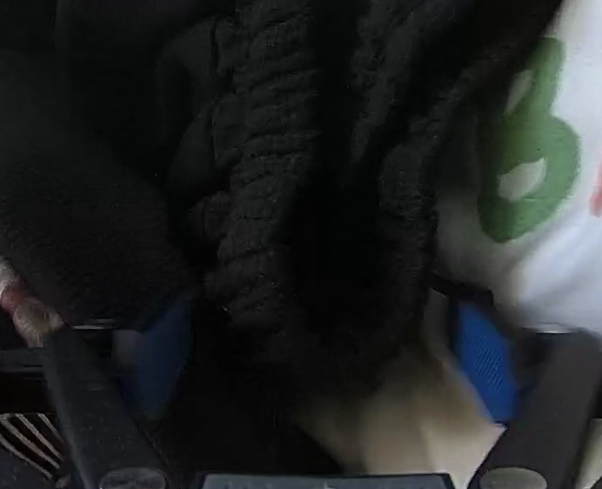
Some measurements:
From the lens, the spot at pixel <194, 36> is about 15.9 centimeters away.
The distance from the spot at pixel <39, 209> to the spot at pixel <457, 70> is 10.4 centimeters.
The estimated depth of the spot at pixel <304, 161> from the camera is 13.9 centimeters.
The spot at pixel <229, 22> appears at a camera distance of 15.5 centimeters.
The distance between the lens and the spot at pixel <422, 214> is 13.8 centimeters.
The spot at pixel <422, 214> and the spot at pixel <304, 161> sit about 2.8 centimeters from each other.
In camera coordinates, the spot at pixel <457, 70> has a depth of 13.5 centimeters.
